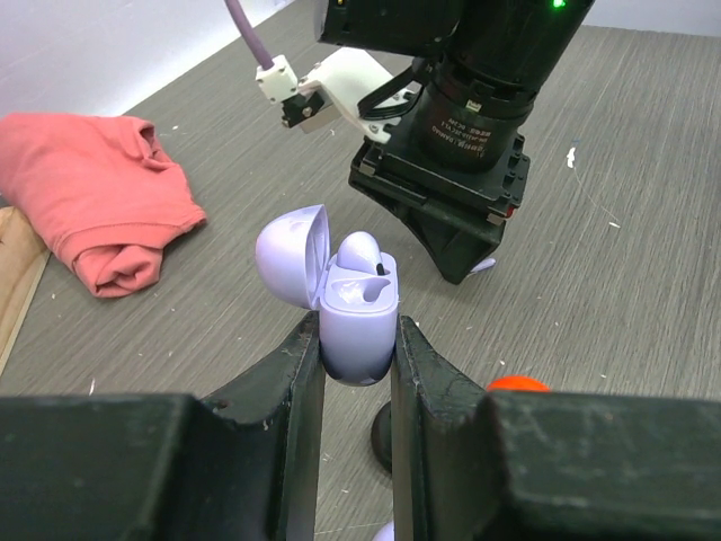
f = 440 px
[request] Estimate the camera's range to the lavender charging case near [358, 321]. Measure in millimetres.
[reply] About 105 mm.
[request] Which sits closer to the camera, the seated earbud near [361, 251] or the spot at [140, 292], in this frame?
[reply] The seated earbud near [361, 251].
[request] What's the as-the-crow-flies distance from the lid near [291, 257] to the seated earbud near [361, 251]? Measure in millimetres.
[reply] About 26 mm.
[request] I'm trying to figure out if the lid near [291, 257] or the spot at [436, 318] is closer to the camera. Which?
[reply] The lid near [291, 257].
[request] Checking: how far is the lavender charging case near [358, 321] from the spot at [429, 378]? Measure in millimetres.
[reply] About 23 mm.
